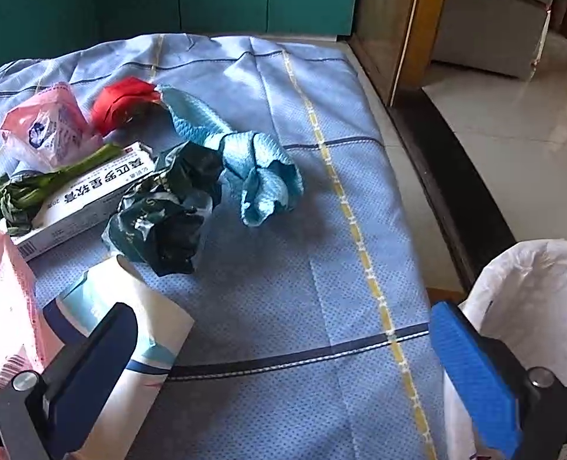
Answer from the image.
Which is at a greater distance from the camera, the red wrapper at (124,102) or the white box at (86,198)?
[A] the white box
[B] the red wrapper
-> [B]
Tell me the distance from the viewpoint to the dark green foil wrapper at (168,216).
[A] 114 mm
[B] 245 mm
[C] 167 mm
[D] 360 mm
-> [C]
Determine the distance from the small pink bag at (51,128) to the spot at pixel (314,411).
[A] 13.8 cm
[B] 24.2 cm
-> [B]
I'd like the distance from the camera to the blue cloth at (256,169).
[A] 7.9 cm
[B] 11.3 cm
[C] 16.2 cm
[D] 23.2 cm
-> [D]
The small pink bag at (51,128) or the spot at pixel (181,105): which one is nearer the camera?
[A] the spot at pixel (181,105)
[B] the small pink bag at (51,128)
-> [B]
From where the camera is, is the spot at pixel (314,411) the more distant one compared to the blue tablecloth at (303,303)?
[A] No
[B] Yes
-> [A]
